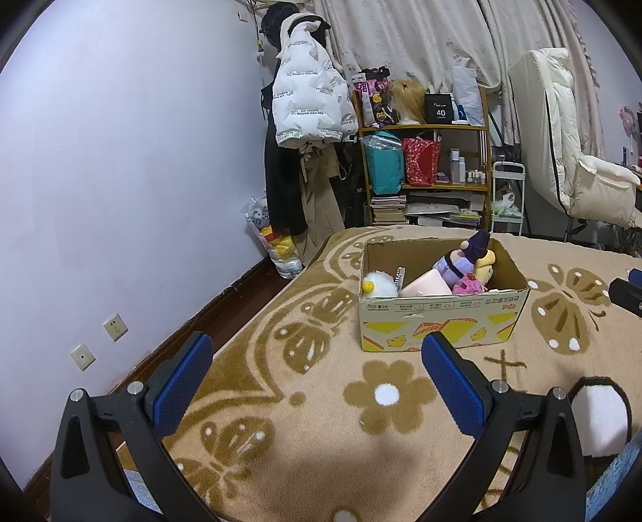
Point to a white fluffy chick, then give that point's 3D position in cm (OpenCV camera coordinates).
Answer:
(377, 283), at (8.1, 2.9, 32.8)

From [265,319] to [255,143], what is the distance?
3.957ft

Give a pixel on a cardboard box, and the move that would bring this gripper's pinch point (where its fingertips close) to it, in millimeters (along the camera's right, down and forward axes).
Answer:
(441, 321), offset (164, 44, 161)

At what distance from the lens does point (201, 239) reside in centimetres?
110.2

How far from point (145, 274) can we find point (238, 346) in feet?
2.424

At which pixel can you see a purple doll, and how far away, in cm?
(462, 257), 30.2 cm

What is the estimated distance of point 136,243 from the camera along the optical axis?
0.809 meters

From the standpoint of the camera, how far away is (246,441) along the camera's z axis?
0.239 metres

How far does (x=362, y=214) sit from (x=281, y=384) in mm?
1189

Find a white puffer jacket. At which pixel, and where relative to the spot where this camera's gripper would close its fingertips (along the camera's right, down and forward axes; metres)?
(309, 105), offset (-0.033, -0.684, 0.747)

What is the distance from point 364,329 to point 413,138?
1130mm

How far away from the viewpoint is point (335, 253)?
68.2 cm

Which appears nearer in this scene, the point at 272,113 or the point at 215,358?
the point at 215,358

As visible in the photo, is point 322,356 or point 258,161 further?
point 258,161

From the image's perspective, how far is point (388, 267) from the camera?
426 mm

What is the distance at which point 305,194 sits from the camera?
1.250 meters

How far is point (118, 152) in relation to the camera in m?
0.668

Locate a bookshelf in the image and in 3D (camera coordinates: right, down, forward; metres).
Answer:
[455, 126], at (0.681, -0.670, 0.954)

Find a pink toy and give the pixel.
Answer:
[468, 285]

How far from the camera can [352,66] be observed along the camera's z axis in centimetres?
110.5

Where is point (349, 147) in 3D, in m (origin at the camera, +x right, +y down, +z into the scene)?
(0.186, -0.666, 1.328)

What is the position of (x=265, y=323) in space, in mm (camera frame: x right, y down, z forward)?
(-99, 117, 456)

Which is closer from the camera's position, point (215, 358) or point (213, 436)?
point (213, 436)
